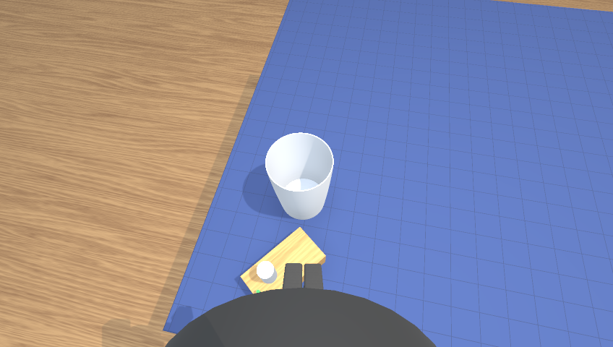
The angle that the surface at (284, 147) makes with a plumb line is 3°.
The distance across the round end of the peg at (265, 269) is 1.0 inches.
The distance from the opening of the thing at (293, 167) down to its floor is 5.1 inches.
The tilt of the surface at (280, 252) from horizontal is 0°.
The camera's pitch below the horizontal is 61°.
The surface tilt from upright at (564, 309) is 90°.
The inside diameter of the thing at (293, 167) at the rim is 3.8 inches.
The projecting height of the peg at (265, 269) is 1.6 inches.
